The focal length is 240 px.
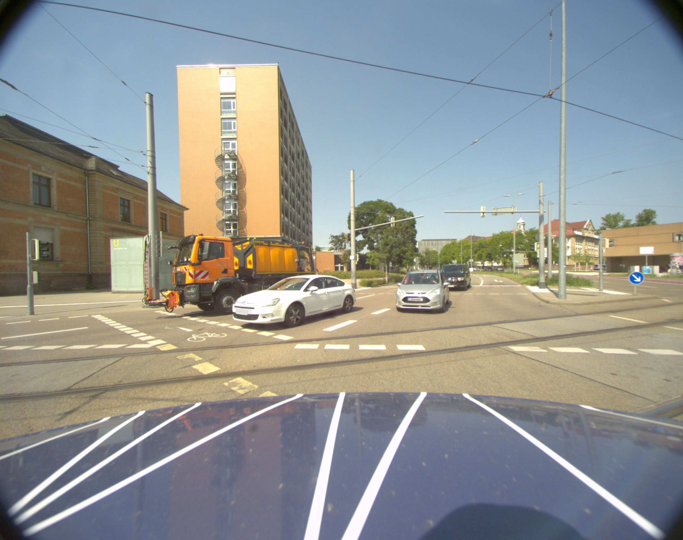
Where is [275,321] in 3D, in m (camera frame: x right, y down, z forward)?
(-1.72, 1.25, 6.15)

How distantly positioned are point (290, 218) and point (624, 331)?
161 feet

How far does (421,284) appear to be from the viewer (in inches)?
462

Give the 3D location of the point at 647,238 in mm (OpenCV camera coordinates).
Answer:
(48315, -5368, 38092)

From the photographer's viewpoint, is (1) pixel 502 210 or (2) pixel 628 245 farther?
(2) pixel 628 245

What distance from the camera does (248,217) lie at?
140 ft

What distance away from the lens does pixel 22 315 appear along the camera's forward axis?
10.7 metres

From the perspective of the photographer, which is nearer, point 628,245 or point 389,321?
point 389,321

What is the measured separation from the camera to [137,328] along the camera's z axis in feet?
25.9

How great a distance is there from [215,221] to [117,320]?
37704 millimetres

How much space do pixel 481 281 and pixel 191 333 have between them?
3272cm

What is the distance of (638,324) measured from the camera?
6976mm

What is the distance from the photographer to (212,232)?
1688 inches

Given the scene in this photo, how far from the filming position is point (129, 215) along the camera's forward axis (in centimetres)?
2565

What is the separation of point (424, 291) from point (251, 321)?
20.2 ft

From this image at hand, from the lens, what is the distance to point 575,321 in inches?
300

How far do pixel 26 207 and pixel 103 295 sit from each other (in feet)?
27.0

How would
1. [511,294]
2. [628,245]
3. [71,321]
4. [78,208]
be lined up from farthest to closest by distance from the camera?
1. [628,245]
2. [78,208]
3. [511,294]
4. [71,321]

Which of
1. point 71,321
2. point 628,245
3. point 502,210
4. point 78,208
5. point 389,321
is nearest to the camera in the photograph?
point 389,321

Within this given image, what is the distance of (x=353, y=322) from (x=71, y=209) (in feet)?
91.3

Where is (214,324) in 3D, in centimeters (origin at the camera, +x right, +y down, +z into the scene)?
(-440, 178, 820)

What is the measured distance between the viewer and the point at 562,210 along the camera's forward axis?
10128mm

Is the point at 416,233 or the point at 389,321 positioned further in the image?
the point at 416,233
